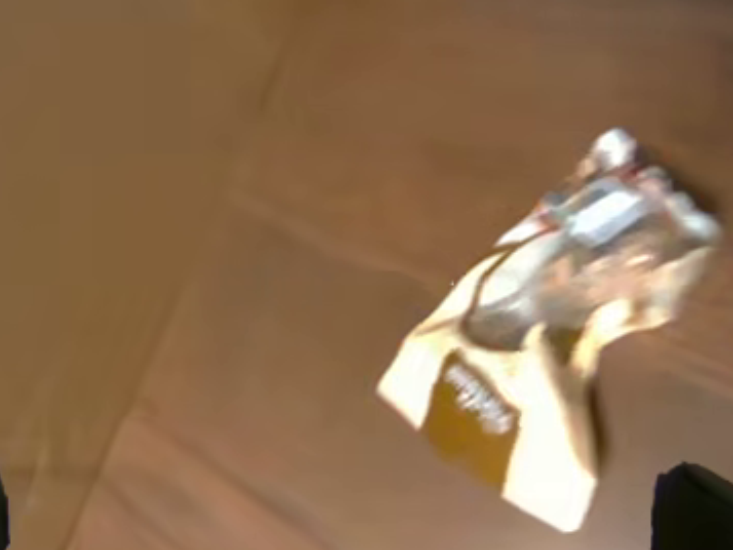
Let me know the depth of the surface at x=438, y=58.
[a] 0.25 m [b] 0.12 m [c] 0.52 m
[c] 0.52 m
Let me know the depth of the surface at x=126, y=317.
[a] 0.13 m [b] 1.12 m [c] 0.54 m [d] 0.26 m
[c] 0.54 m
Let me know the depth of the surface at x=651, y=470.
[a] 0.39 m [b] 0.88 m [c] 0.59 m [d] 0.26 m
[a] 0.39 m
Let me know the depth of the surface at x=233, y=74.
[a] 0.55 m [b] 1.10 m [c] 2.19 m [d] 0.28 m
[a] 0.55 m
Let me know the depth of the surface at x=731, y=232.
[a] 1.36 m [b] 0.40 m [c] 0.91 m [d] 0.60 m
[b] 0.40 m
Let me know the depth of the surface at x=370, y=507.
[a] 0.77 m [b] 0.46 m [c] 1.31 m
[b] 0.46 m
